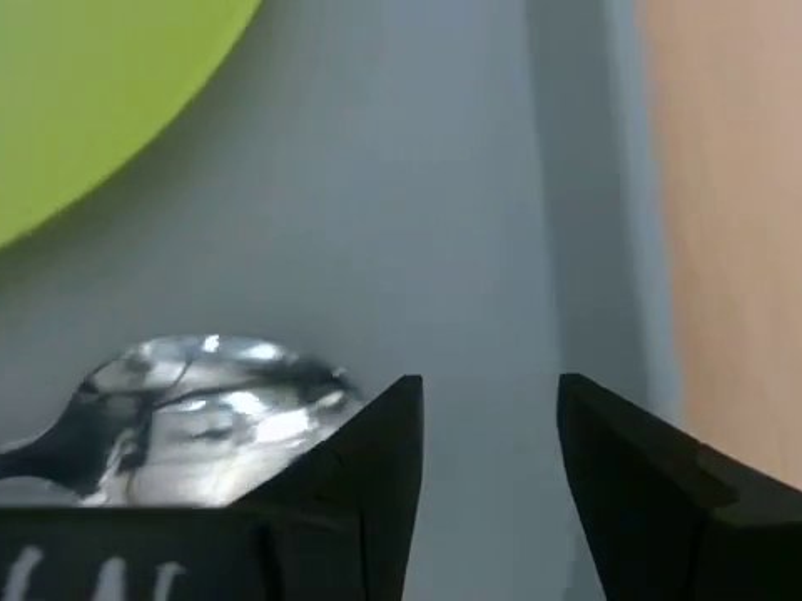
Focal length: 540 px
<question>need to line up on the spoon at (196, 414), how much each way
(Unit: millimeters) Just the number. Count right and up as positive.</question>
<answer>-62, -7</answer>
